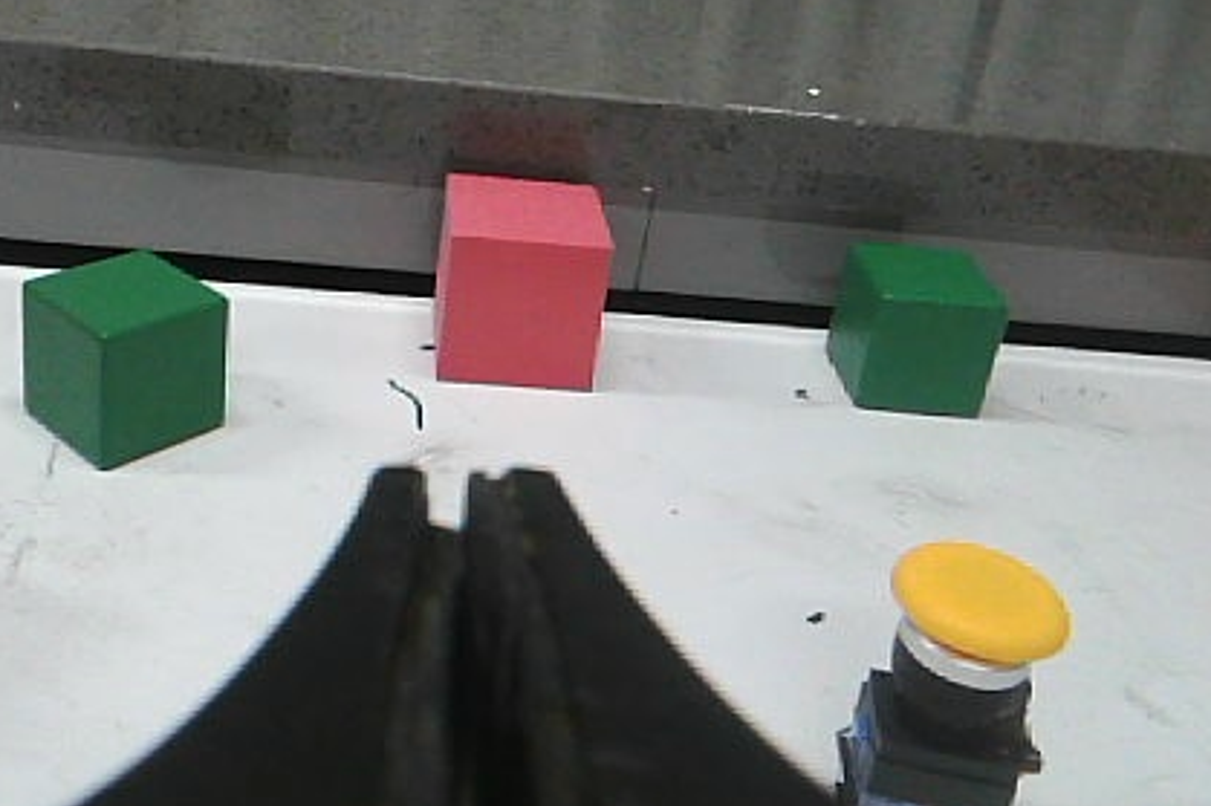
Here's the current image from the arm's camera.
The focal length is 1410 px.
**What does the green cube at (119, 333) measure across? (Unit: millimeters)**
64 mm.

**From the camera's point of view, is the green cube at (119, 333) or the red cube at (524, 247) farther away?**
The red cube.

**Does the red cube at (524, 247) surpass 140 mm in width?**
No.

